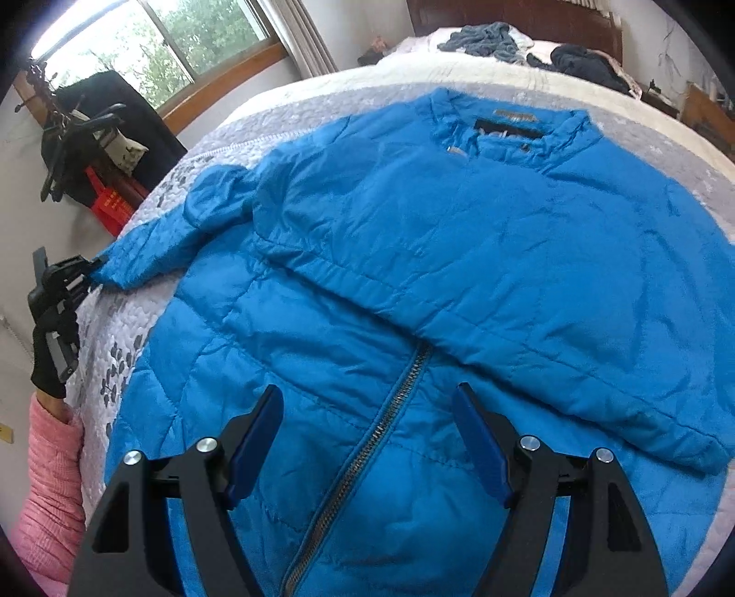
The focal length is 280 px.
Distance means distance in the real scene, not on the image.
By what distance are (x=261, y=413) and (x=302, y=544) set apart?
7.5 centimetres

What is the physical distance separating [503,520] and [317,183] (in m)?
0.245

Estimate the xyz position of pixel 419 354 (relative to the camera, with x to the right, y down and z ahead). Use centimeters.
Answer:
(2.6, 2.1, 13.6)

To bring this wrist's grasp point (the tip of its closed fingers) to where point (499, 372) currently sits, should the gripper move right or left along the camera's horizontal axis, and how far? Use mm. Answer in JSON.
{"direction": "right", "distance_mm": 56}

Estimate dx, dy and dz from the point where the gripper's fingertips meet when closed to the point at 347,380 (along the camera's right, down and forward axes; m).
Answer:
(-0.011, -0.003, 0.007)

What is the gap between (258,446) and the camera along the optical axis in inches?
3.29

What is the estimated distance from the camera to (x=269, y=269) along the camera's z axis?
192 mm

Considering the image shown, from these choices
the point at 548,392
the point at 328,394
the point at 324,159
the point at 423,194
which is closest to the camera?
the point at 548,392

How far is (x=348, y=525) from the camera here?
9.8 cm

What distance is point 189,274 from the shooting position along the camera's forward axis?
22.4 centimetres

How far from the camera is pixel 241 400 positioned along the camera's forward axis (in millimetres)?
146

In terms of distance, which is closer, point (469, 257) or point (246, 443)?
point (246, 443)

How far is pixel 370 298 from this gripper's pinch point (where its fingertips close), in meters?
0.048

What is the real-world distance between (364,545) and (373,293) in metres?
0.126

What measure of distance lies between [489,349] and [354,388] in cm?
6.6

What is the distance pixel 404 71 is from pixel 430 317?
489 millimetres

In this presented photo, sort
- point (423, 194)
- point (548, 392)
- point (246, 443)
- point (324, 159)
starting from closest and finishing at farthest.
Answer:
point (246, 443)
point (548, 392)
point (423, 194)
point (324, 159)

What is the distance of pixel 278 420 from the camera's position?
10.8 cm

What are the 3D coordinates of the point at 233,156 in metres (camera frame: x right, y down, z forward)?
(-0.213, -0.248, 0.366)

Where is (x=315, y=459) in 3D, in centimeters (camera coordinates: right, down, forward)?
(-2.4, 7.0, 11.9)

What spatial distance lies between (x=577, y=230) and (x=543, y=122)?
15.5 centimetres

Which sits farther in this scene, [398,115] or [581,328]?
[398,115]

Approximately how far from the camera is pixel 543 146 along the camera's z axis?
0.171 metres

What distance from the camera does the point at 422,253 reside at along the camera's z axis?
0.151 meters

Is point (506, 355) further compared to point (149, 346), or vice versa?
point (149, 346)

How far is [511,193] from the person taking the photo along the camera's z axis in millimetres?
151

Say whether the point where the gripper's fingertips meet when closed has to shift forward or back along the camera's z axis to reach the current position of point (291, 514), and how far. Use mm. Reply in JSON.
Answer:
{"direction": "back", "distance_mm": 23}
